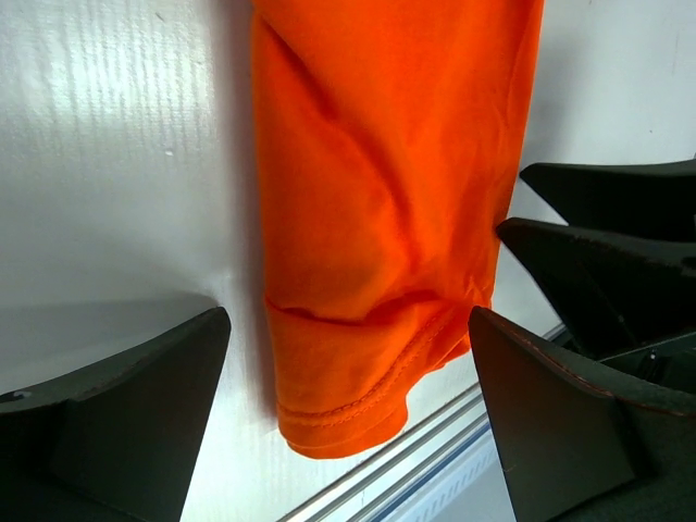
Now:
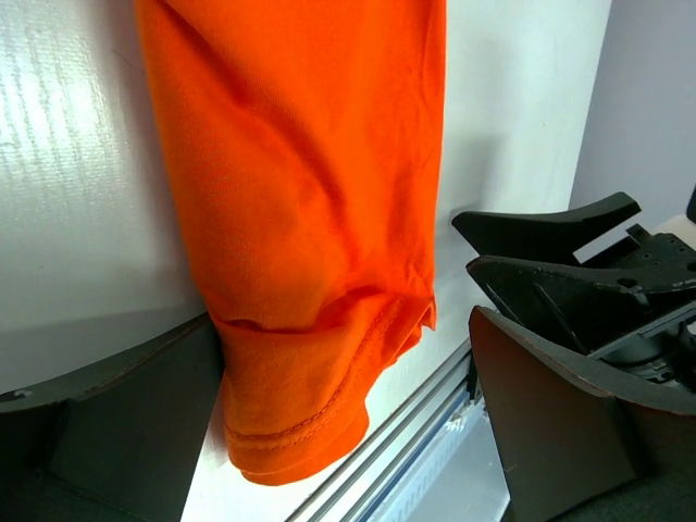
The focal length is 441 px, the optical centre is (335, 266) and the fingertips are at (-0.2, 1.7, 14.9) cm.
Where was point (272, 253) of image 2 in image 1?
[335, 252]
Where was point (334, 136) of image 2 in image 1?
[410, 150]
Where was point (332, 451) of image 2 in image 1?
[368, 438]
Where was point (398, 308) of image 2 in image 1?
[450, 316]
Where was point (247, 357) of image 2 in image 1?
[298, 342]
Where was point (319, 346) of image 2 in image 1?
[364, 339]
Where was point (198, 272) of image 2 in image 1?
[268, 262]
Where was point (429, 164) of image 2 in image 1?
[502, 182]
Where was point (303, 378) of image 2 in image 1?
[347, 367]
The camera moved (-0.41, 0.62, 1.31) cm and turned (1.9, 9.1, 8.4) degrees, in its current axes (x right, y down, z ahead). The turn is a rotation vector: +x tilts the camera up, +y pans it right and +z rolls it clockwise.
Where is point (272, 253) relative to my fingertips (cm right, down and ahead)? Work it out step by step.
In image 1: (335, 252)
Lens distortion: small
With the camera's turn undone = (335, 252) rotated by (-1.9, -9.1, -8.4) degrees = (264, 272)
Disparity in y = 272 - 253 = 19 px
Pixels from centre = 272 - 266 = 6 px
Depth = (focal length · move down - pixels from centre · move ahead) / disparity = (441 · 0.62 - 6 · 1.31) / 19 = (273.42 - 7.86) / 19 = 265.56 / 19 = 14.0 cm
Right of the camera = (x - centre x) · depth / focal length = (272 - 335) · 14.0 / 441 = -2.0 cm
Down from the camera = (y - centre y) · depth / focal length = (253 - 266) · 14.0 / 441 = -0.4 cm
Offset = (right, down, depth) - fingertips = (-2.0, -0.4, 14.0) - (-0.2, 1.7, 14.9) = (-1.8, -2.1, -0.9) cm
Between the fingers? no
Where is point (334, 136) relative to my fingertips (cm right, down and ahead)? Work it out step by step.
In image 1: (410, 150)
Lens distortion: small
With the camera's turn undone = (410, 150) rotated by (-1.9, -9.1, -8.4) degrees = (323, 162)
Disparity in y = 162 - 136 = 26 px
Pixels from centre = 162 - 266 = -104 px
Depth = (focal length · move down - pixels from centre · move ahead) / disparity = (441 · 0.62 - (-104) · 1.31) / 26 = (273.42 - (-136.24)) / 26 = 409.66 / 26 = 15.8 cm
Right of the camera = (x - centre x) · depth / focal length = (334 - 335) · 15.8 / 441 = 0.0 cm
Down from the camera = (y - centre y) · depth / focal length = (136 - 266) · 15.8 / 441 = -4.7 cm
Offset = (right, down, depth) - fingertips = (0.0, -4.7, 15.8) - (-0.2, 1.7, 14.9) = (0.2, -6.4, 0.9) cm
Between the fingers? no
